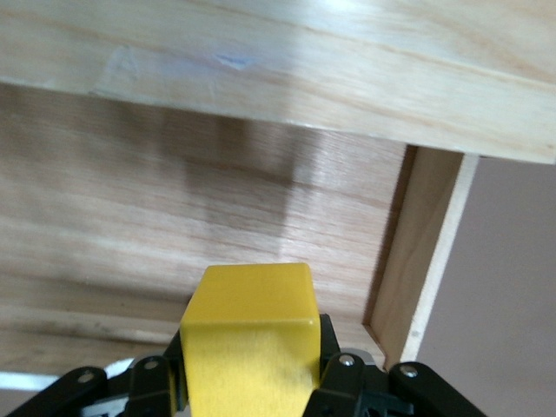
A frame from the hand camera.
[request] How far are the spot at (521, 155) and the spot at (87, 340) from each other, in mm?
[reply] Best guess: 247mm.
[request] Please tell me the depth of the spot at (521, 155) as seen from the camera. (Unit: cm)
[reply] That's 14.1cm.
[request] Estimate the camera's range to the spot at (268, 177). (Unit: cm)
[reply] About 22.0cm from the camera.
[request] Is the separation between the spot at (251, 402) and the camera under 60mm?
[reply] No.
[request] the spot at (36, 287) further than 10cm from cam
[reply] Yes.
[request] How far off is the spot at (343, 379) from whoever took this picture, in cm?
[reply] Roughly 10.5cm from the viewpoint.
